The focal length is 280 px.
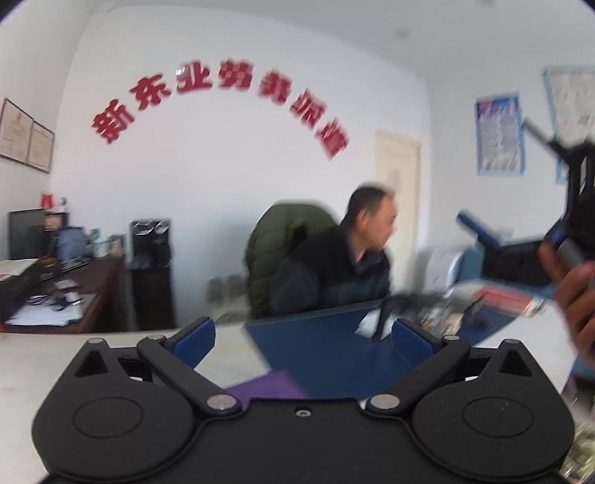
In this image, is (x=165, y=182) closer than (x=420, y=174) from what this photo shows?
Yes

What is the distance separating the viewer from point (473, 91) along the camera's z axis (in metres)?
2.319

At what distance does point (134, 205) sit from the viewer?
178.3cm

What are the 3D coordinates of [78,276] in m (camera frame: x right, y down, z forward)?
(-1.045, 0.090, 1.016)

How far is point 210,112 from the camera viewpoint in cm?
192.0

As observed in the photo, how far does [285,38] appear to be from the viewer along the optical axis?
80.00 inches

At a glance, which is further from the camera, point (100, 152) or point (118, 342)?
point (100, 152)

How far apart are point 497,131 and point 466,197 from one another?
834 millimetres

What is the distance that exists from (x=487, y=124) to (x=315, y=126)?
6.243 ft

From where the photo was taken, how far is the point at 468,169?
2.593 meters

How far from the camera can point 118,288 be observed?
1.505 meters

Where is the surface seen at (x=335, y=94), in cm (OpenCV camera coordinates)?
(32.6, -154.3, 234.3)

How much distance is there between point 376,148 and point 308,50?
3.961ft

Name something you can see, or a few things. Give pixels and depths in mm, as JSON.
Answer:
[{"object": "tabletop", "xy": [231, 357], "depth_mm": 524}, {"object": "purple towel", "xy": [266, 384], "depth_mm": 438}]

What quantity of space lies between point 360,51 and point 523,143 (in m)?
1.954

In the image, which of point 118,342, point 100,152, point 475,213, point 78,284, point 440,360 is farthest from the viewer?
point 475,213

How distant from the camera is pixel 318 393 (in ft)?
1.419

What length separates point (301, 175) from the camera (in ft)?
7.607
